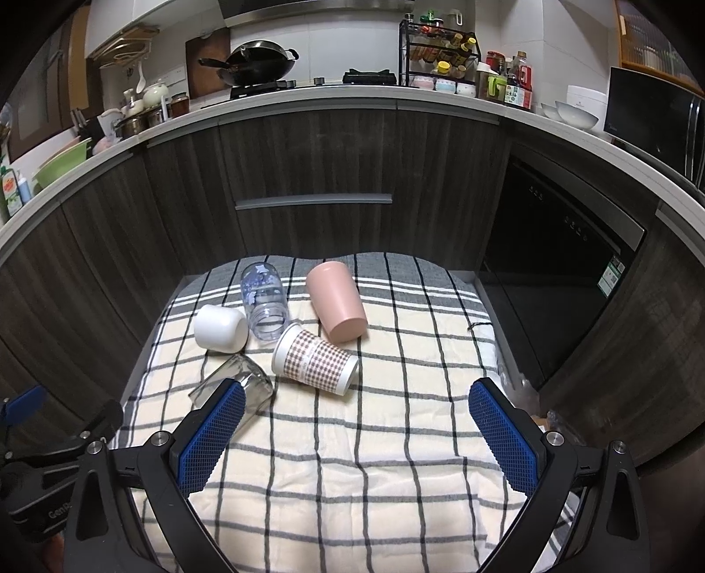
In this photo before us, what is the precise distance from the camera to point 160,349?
376 mm

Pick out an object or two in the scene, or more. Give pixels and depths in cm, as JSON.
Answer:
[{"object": "brown-and-white gingham paper cup", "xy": [314, 360], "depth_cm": 30.9}, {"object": "small white plastic cup", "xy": [220, 329], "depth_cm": 34.2}, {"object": "black-and-cream checked cloth", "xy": [397, 441], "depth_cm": 28.9}, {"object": "pink plastic cup", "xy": [337, 302], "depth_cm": 37.4}]

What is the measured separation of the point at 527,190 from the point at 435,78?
2.070 ft

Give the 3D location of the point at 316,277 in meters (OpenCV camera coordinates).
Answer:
(-0.060, -0.038, 0.402)

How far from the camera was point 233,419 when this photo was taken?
0.311 ft

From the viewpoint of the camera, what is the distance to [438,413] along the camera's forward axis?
0.313 m

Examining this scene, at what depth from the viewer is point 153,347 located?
376 mm

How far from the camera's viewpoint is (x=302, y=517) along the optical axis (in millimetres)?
219

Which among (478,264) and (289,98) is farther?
(478,264)

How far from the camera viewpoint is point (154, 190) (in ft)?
2.718

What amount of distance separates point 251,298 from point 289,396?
14.9 centimetres

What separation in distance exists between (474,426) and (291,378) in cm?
25.0

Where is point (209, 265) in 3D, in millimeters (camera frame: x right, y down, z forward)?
(-682, -173, 1117)

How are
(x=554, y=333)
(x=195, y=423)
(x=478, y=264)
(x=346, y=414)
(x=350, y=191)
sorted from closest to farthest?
(x=195, y=423) < (x=346, y=414) < (x=554, y=333) < (x=350, y=191) < (x=478, y=264)

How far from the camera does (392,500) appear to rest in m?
0.236

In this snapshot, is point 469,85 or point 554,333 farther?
point 469,85

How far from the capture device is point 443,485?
24.4 centimetres

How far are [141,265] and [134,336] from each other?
11.16 inches
